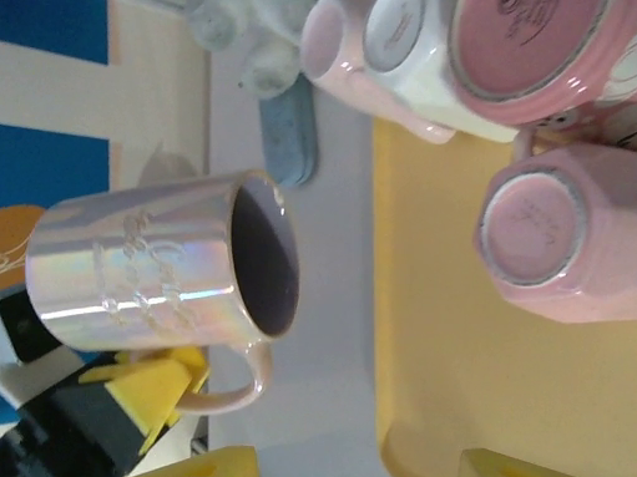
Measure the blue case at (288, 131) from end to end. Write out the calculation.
Actual size ≈ 9.5 cm
Endpoints: (285, 92), (293, 185)
Size in pixels = √((293 − 285)² + (185 − 92)²) = 93 px
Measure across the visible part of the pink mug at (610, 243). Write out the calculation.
Actual size ≈ 6.8 cm
Endpoints: (595, 320), (629, 151)
Size in pixels = √((629 − 595)² + (320 − 151)²) = 172 px
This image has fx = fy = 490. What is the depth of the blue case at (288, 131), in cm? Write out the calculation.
Depth = focal length × actual size ÷ size in pixels = 490 × 9.5 ÷ 93 = 50.1 cm
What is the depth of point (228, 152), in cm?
69.6
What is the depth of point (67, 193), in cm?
70.5
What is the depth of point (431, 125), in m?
0.322
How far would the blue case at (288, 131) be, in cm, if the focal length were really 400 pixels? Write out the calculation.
Depth = focal length × actual size ÷ size in pixels = 400 × 9.5 ÷ 93 = 40.9 cm
